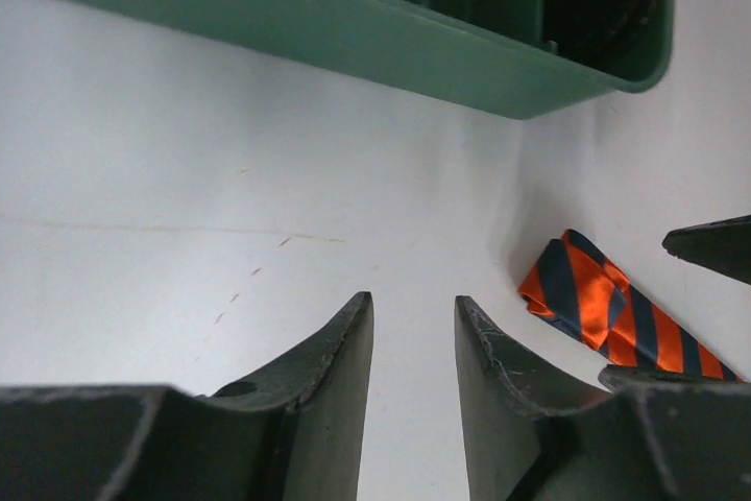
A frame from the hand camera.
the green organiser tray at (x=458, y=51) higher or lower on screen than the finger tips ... higher
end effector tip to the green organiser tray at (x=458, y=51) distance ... 0.105 m
